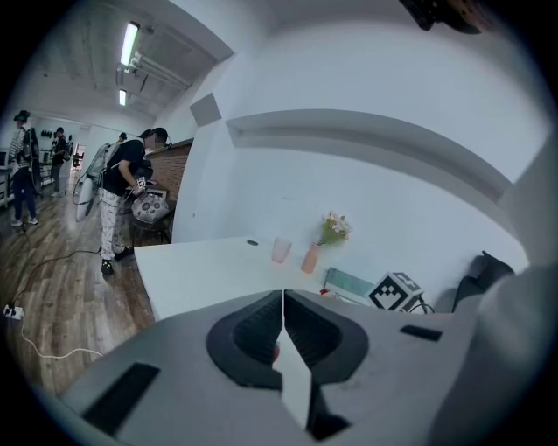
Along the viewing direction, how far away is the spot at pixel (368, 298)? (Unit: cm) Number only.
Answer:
19.5
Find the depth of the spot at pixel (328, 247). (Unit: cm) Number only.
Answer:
61.6
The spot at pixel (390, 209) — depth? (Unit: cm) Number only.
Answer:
48.2
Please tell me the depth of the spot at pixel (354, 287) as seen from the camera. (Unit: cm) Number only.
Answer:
45.0
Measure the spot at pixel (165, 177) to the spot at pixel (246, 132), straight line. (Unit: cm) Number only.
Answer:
192.9
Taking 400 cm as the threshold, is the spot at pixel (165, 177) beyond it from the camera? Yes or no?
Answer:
no
